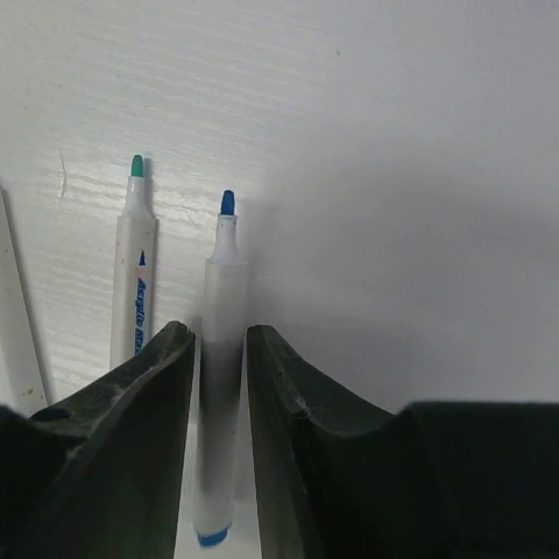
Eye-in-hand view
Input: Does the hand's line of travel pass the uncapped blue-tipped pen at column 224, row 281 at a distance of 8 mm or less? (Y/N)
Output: N
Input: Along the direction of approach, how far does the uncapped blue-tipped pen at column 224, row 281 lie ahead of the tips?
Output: approximately 0.007 m
